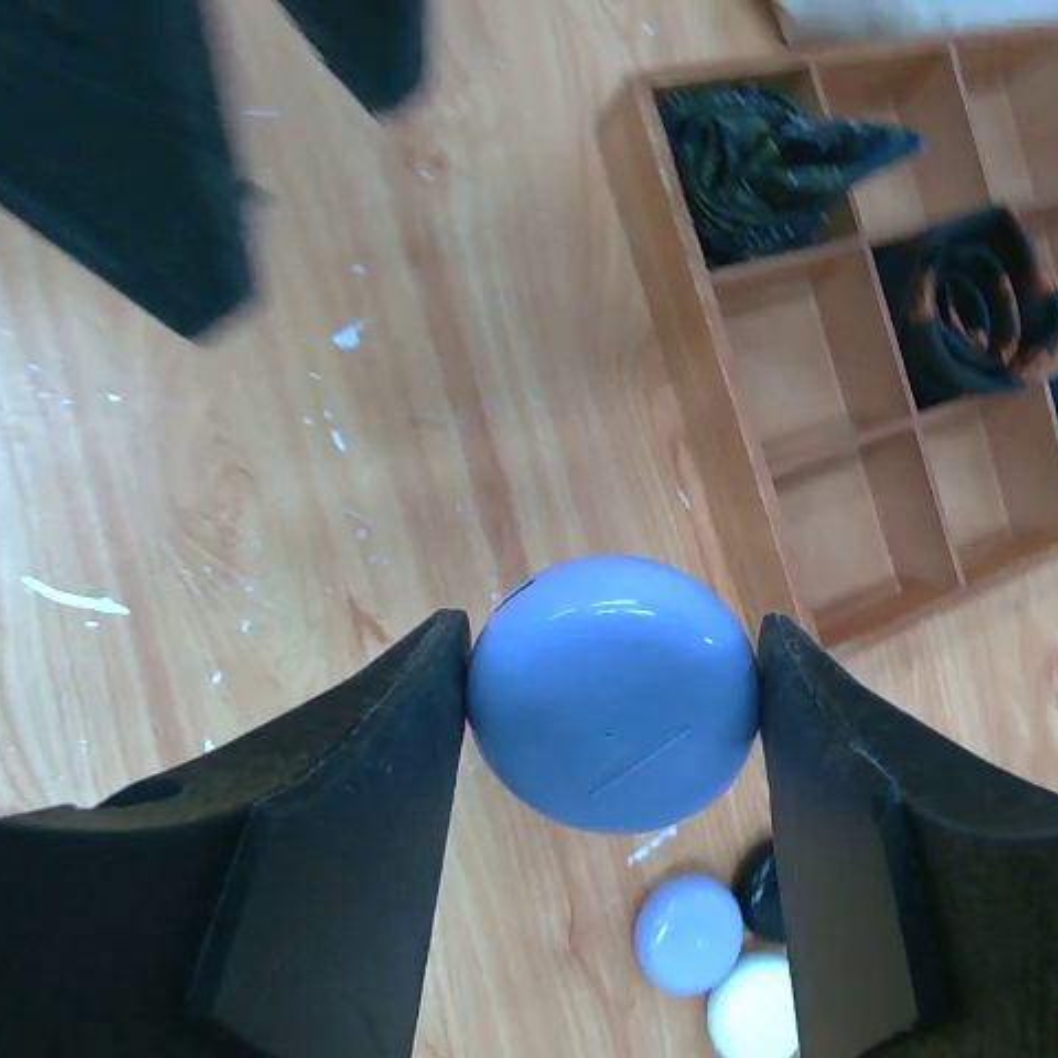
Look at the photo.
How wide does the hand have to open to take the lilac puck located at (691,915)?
roughly 4.7 cm
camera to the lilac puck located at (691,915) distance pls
roughly 36.5 cm
